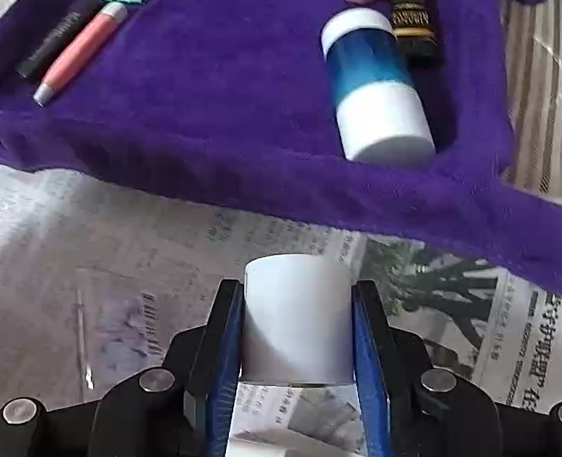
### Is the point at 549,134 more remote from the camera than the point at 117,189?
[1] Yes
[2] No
2

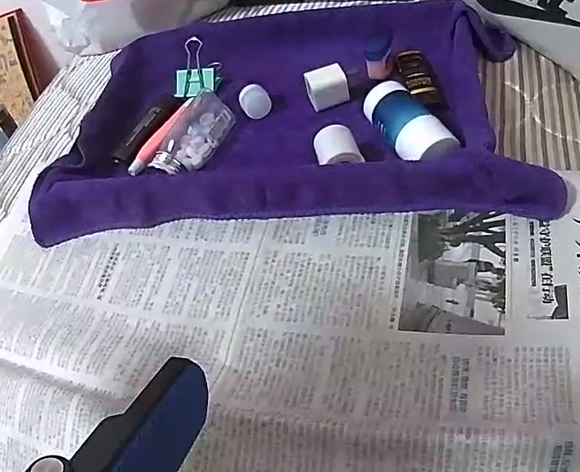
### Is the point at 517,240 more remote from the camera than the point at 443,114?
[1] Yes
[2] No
2

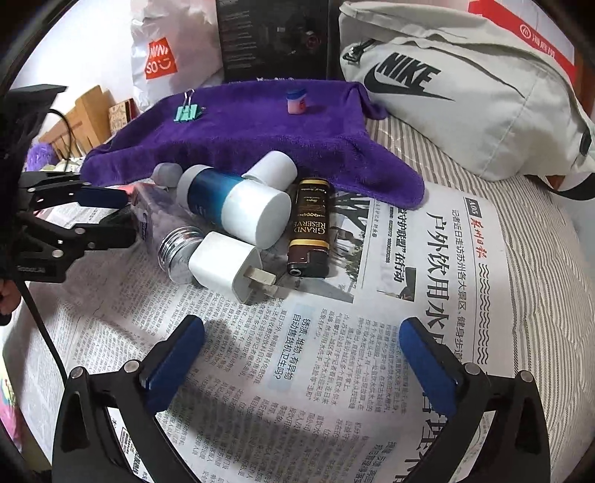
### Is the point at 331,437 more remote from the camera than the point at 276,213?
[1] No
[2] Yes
1

